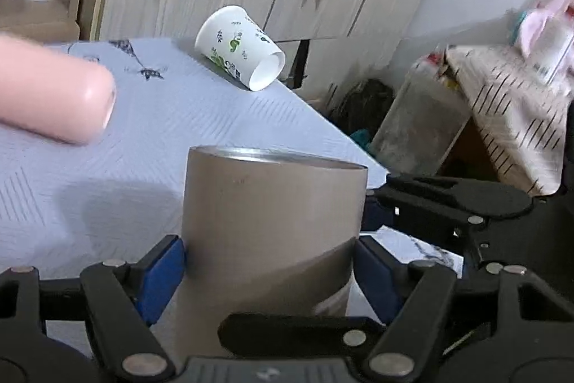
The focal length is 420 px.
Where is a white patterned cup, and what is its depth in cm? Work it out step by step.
Location: (233, 42)
Edge pixels: (207, 19), (278, 73)
Apparent span = √((278 - 207)² + (73 - 19)²) = 89 px
True span ≈ 9.8 cm
Depth = focal length × true span / apparent span = 420 × 9.8 / 89 = 46.2 cm
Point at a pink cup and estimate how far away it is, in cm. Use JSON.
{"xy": [20, 82], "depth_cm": 25.5}
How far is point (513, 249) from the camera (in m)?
0.148
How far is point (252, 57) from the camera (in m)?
0.429
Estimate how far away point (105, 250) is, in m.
0.233
